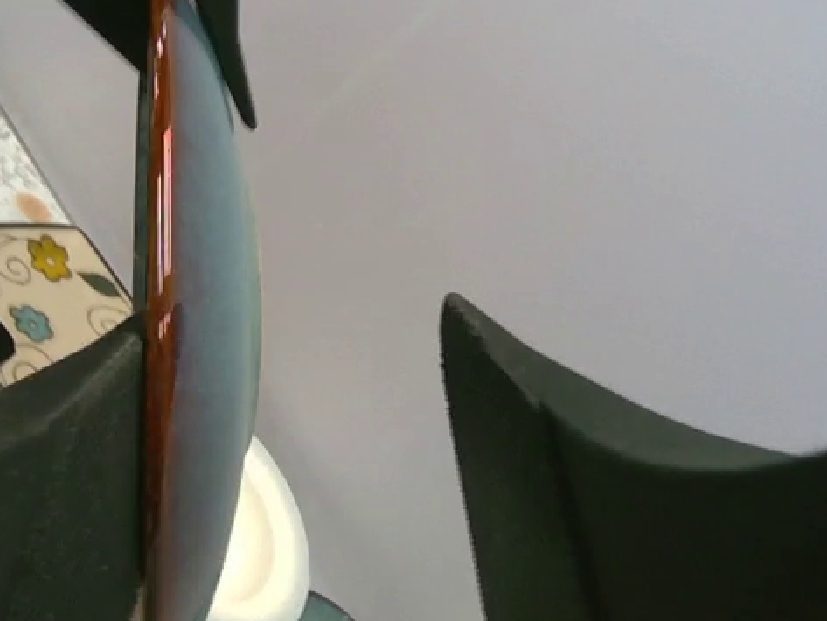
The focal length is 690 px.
* **left or right the glossy plate located at (203,268):** left
